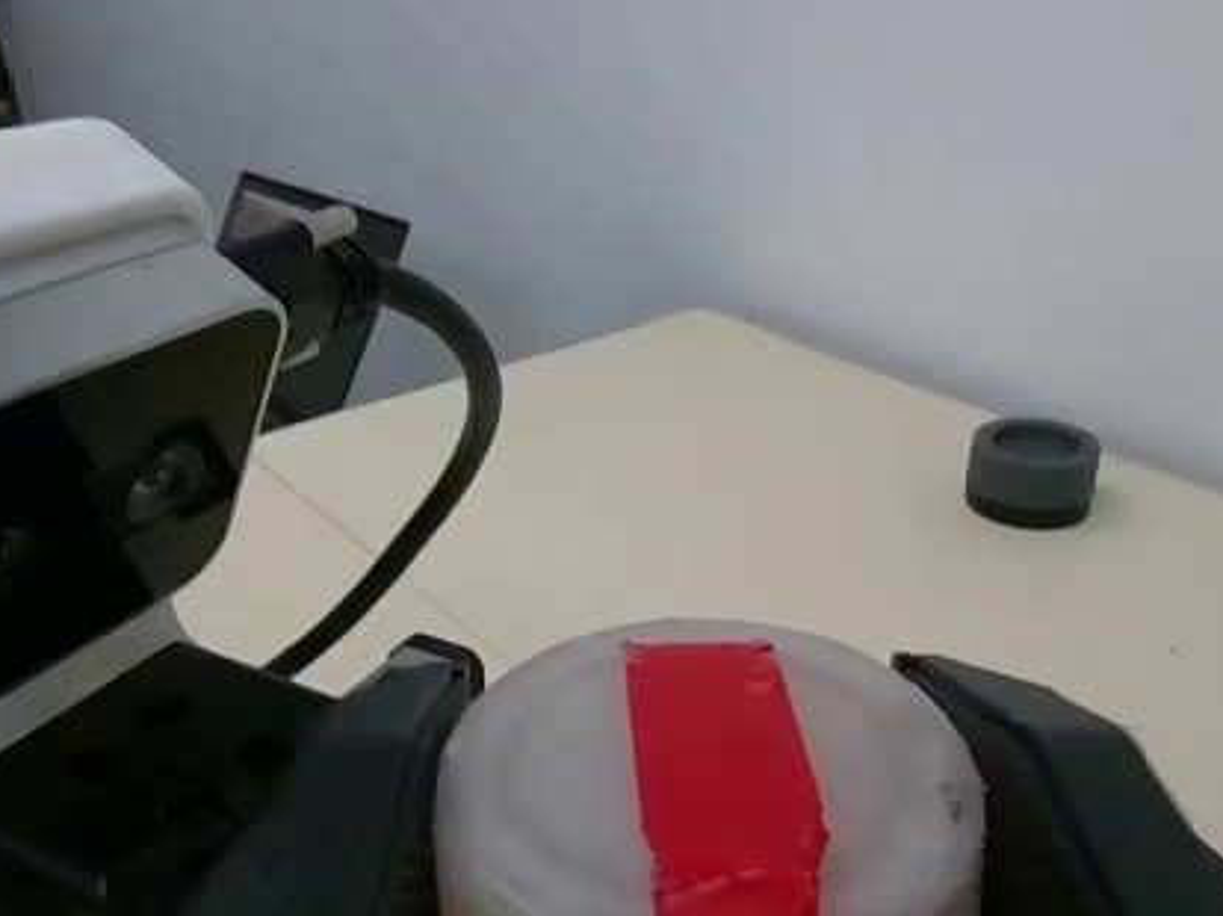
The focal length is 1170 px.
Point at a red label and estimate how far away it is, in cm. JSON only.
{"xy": [728, 778], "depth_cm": 7.7}
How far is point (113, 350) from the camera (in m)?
0.095
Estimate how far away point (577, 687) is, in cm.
8.7
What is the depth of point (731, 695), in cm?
8.4
